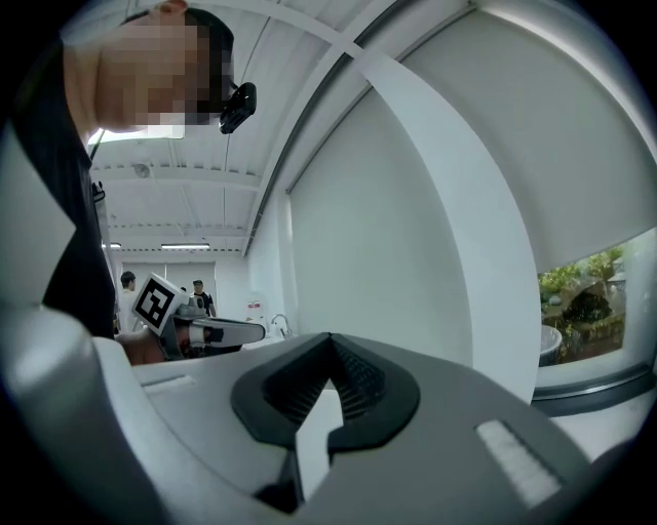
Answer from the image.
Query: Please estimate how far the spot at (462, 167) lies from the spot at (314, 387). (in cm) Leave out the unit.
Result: 62.5
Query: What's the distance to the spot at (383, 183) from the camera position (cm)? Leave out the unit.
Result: 77.2
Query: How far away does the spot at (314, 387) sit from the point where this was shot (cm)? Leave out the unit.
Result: 8.5
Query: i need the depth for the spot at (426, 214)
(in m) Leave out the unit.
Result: 0.593
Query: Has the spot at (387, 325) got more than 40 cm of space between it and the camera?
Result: yes
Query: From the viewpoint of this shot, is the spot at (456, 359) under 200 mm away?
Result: no
